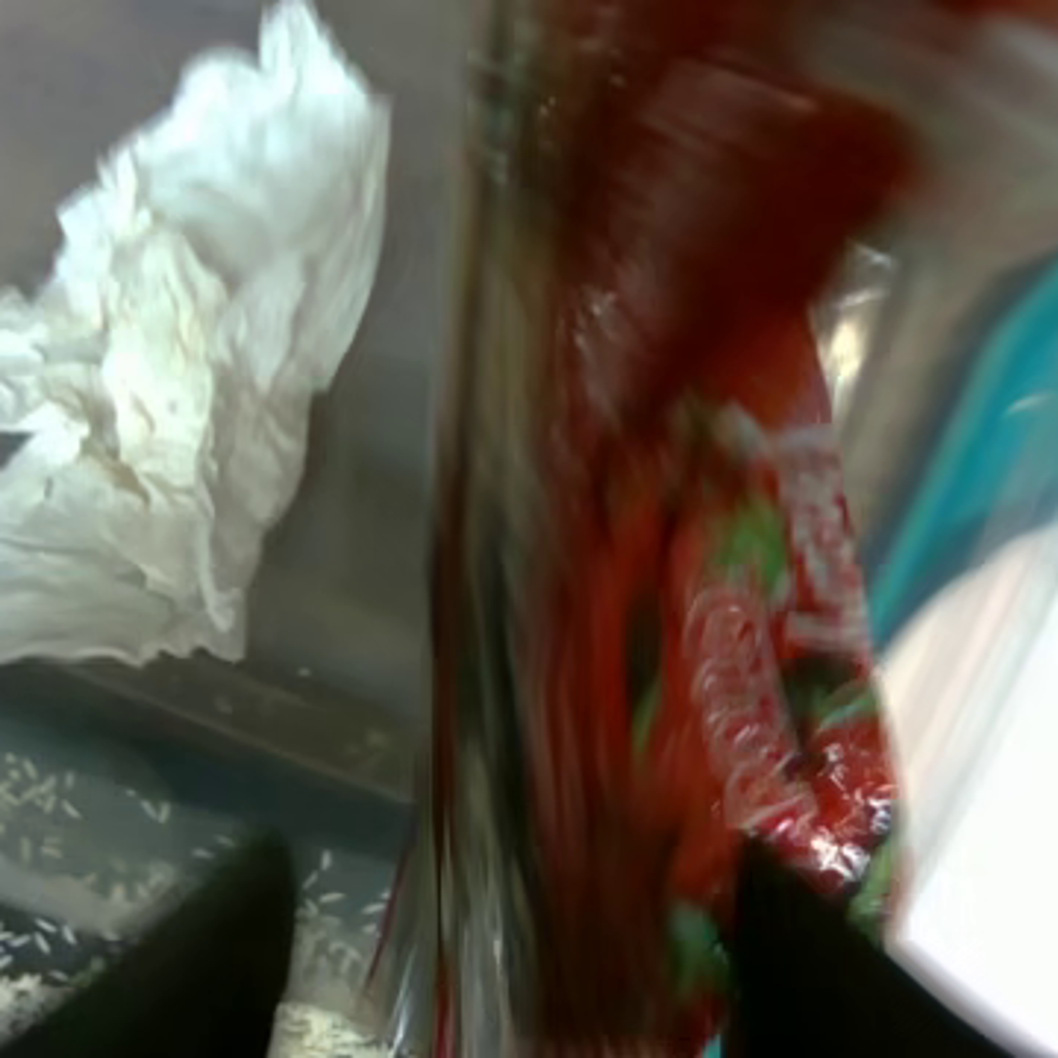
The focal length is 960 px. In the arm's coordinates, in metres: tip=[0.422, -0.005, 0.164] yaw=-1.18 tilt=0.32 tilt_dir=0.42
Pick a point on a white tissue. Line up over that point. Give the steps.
White tissue: at (151, 368)
Going straight down, the gripper lands at: (518, 575)
Offset right in the picture ≈ -0.085 m
Offset up in the picture ≈ 0.053 m
Picture right, in the arm's axes = (cos(yaw), sin(yaw)) = (cos(-1.18), sin(-1.18)) = (0.381, -0.925)
Picture up, in the arm's axes = (-sin(yaw), cos(yaw)) = (0.925, 0.381)
Move = offset right × picture right + offset up × picture up = -0.085 × (0.381, -0.925) + 0.053 × (0.925, 0.381) = (0.017, 0.099) m
Goal = tip + move = (0.422, -0.005) + (0.017, 0.099) = (0.439, 0.094) m
Length of the move = √(0.017² + 0.099²) = 0.100 m
Lined up before moving (within 0.02 m)? 0.100 ≥ 0.02, so no
